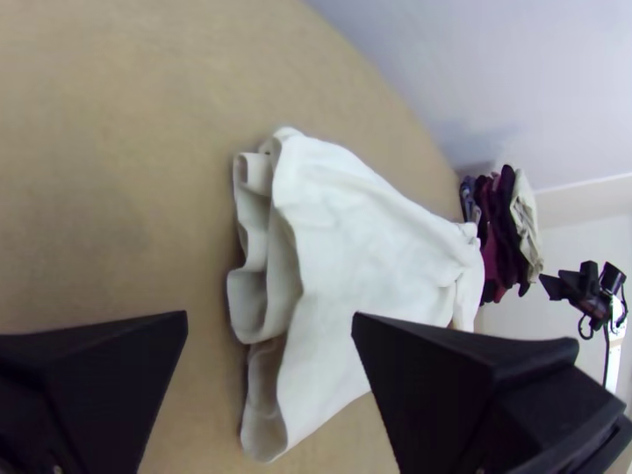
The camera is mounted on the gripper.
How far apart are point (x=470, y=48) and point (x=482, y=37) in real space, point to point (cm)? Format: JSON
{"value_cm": 3.6}

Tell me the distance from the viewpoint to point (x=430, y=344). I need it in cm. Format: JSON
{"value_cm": 6.6}

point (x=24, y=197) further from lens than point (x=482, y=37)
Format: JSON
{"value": false}

